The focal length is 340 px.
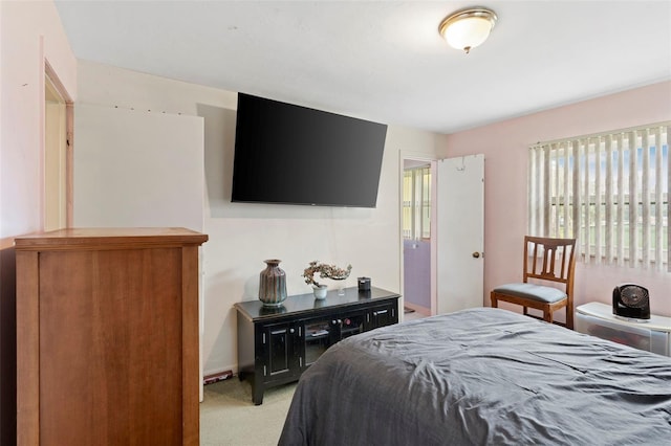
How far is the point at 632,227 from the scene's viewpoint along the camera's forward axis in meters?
2.88

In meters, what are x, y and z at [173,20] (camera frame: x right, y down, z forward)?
(-0.91, -1.14, 1.90)

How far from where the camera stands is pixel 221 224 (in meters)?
2.92

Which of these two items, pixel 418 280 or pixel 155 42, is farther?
pixel 418 280

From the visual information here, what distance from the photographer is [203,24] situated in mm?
1942

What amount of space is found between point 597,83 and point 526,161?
3.33ft

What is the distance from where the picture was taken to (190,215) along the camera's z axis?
99.0 inches

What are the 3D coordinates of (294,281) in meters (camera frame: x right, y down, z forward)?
(-0.40, 0.57, 3.28)

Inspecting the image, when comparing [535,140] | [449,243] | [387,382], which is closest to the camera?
[387,382]

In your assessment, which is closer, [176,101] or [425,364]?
[425,364]

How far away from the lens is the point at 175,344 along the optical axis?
1013mm

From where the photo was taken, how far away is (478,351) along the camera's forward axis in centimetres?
155

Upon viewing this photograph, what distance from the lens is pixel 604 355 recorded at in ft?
5.10

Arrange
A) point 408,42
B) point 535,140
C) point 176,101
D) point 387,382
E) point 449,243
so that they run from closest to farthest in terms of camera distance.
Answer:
point 387,382 → point 408,42 → point 176,101 → point 535,140 → point 449,243

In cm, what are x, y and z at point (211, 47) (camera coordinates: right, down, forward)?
(-81, -115, 221)

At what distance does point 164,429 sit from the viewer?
995 mm

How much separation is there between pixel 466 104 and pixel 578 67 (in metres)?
0.96

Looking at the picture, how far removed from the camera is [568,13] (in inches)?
71.8

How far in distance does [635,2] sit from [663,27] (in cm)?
44

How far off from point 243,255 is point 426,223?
2.94 meters

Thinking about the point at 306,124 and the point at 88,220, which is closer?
the point at 88,220

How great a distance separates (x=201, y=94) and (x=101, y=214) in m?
1.25

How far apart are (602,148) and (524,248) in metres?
1.15
